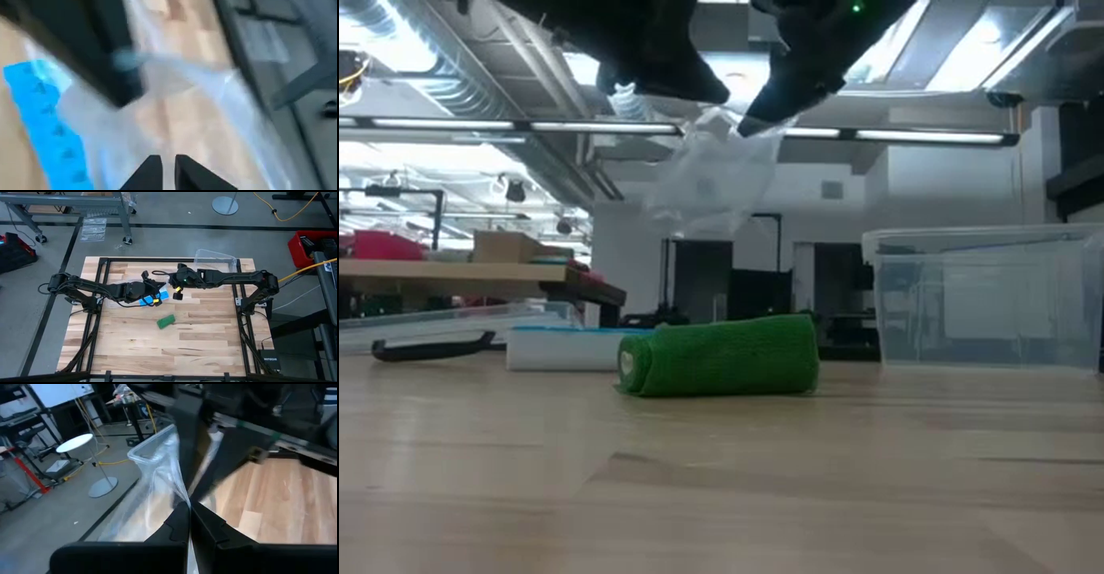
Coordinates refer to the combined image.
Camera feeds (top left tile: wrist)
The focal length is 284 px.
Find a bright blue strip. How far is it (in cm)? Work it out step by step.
Position in the image: (50, 138)
Endpoints: (35, 148), (73, 132)
Apparent span = √((73 − 35)² + (148 − 132)²) = 41 px
Actual span ≈ 4.0 cm
Depth = focal length × actual span ÷ apparent span = 284 × 4.0 ÷ 41 = 27.7 cm
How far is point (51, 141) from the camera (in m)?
0.287
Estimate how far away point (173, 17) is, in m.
0.475
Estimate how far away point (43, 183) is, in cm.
29.8
